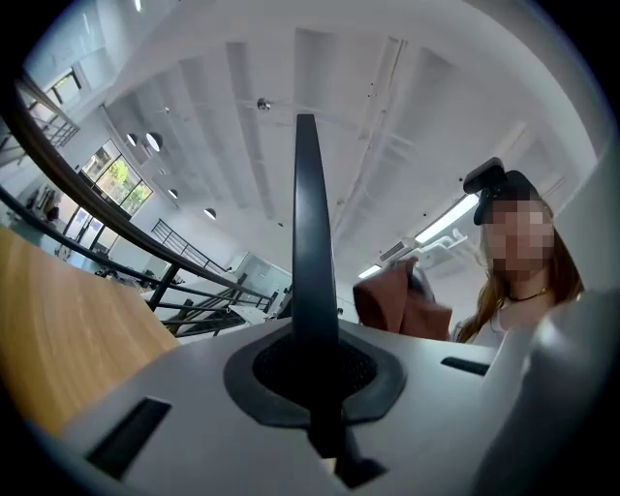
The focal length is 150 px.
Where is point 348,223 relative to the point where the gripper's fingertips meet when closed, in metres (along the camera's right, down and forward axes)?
(1.023, -0.640, 3.641)

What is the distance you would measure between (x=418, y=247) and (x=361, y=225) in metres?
1.533

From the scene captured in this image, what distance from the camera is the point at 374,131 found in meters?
1.722

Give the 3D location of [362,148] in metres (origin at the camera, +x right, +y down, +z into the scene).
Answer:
(0.878, -1.585, 2.062)

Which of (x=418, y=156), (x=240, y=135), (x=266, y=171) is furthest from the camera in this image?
(x=266, y=171)

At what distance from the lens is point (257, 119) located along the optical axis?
7.889 feet

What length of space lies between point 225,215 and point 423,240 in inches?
270.27

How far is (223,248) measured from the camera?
19.253 ft

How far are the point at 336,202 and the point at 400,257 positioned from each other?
73.92 inches

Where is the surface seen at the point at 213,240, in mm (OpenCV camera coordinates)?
(-4178, -212, 5775)

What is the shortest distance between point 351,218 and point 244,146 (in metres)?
3.226

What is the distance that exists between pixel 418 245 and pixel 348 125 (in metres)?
2.342

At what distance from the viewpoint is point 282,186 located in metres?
3.842

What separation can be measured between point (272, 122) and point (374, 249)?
158.86 inches

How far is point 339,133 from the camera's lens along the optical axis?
6.693 ft

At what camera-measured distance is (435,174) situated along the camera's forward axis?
174.0cm

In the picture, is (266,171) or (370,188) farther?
(266,171)

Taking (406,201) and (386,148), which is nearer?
(386,148)

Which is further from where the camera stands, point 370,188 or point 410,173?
point 370,188

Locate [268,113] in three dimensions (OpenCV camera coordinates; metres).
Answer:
(-0.775, -2.553, 2.216)

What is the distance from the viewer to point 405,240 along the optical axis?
237.0 centimetres

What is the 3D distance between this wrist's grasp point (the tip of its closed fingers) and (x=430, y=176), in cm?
281.7

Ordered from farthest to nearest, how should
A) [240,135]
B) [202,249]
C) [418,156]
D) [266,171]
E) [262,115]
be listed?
1. [202,249]
2. [266,171]
3. [240,135]
4. [262,115]
5. [418,156]

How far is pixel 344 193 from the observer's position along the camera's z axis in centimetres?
303.1

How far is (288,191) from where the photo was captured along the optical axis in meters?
3.901

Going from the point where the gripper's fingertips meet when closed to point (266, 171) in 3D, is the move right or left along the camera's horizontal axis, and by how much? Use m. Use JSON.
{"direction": "left", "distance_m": 1.141}
